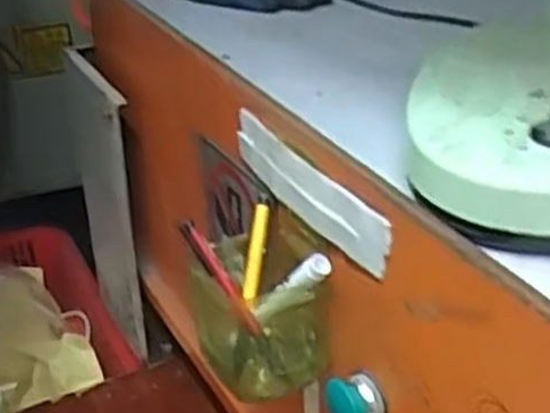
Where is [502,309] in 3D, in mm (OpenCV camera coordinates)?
(110, 50, 415)

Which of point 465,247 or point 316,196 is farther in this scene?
point 316,196

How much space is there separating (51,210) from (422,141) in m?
1.24

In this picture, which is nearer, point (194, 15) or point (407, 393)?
point (407, 393)

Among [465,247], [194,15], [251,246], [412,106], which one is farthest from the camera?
[194,15]

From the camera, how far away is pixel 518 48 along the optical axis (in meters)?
0.57

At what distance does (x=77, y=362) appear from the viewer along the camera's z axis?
109.8 centimetres

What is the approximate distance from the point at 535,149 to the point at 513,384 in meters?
0.12

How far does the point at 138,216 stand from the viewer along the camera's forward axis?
3.217 feet

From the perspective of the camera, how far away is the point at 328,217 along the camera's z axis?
0.54 m

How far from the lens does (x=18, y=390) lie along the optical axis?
1160mm

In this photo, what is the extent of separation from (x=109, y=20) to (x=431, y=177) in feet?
1.78

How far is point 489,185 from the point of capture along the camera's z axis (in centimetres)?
43.8

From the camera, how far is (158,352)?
101.2cm

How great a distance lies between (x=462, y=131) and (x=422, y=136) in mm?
21

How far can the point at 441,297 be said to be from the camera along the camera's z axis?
18.01 inches

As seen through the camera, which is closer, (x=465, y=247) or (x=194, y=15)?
(x=465, y=247)

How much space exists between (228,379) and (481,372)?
0.22 m

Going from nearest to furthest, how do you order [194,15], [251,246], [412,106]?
[412,106] → [251,246] → [194,15]

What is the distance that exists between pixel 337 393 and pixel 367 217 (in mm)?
130

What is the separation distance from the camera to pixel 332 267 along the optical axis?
55.6cm

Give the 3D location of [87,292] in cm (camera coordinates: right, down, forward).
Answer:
(-28.8, 13.3, 132.3)

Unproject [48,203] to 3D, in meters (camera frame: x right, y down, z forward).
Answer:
(-0.420, -0.003, 1.601)
